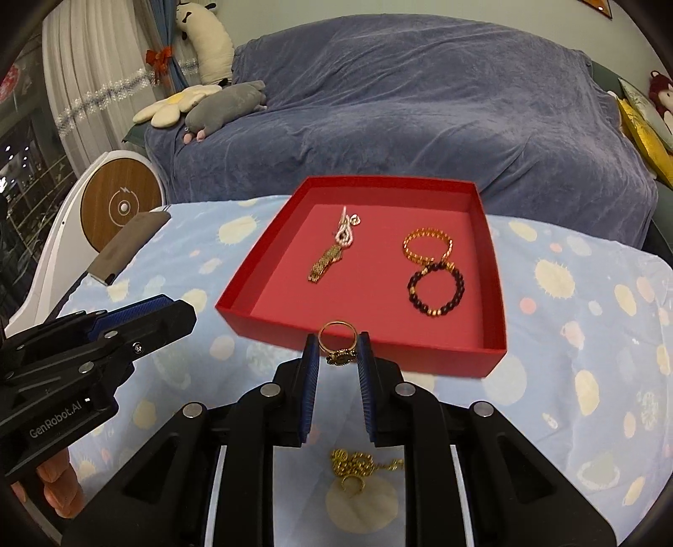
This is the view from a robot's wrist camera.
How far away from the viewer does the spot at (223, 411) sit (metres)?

0.07

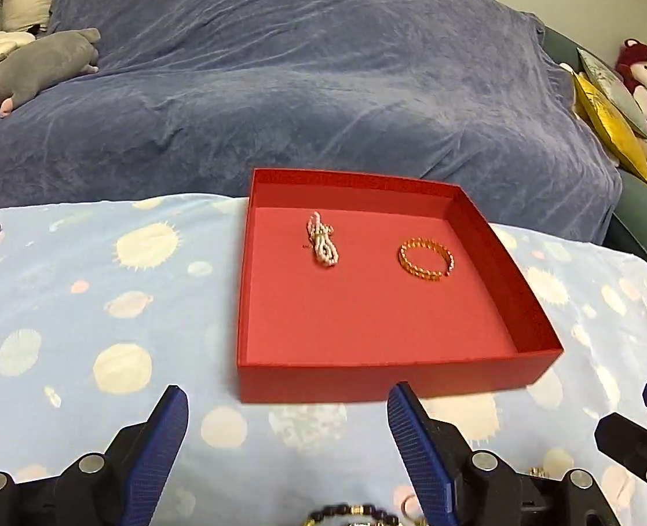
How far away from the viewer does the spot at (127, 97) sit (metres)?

0.70

